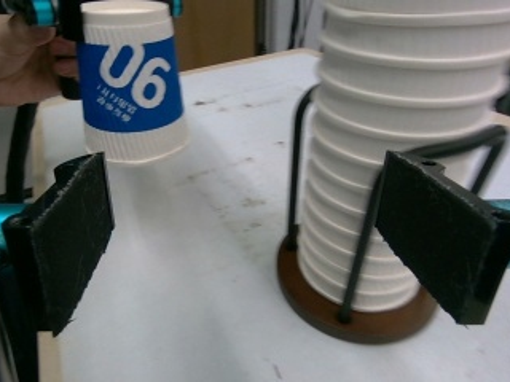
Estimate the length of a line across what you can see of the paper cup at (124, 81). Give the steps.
Real size ≈ 6.0 cm
Edge pixels: (82, 86), (177, 77)
Apparent size = √((177 − 82)² + (86 − 77)²) = 95 px
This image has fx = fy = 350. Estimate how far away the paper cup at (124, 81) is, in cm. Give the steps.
Depth = focal length × real size / apparent size = 350 × 6.0 / 95 = 22.1 cm
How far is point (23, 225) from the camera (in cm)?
6.9
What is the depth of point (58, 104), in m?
0.56
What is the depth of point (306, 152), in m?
0.39
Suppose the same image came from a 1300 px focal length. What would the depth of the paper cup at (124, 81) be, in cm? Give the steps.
Depth = focal length × real size / apparent size = 1300 × 6.0 / 95 = 82.1 cm
